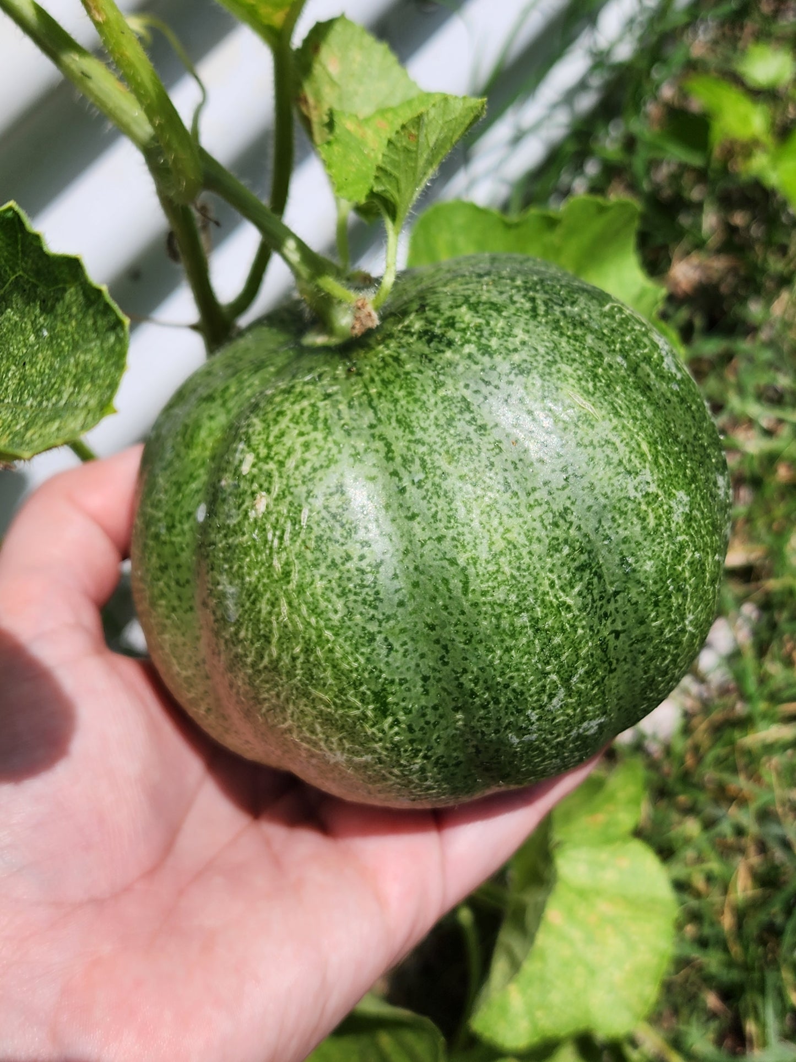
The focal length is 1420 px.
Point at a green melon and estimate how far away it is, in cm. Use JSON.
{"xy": [434, 535], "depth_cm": 29.7}
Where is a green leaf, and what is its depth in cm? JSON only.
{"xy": [590, 930], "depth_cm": 39.1}
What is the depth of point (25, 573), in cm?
36.3
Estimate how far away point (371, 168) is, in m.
0.295
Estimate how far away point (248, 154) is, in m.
0.414
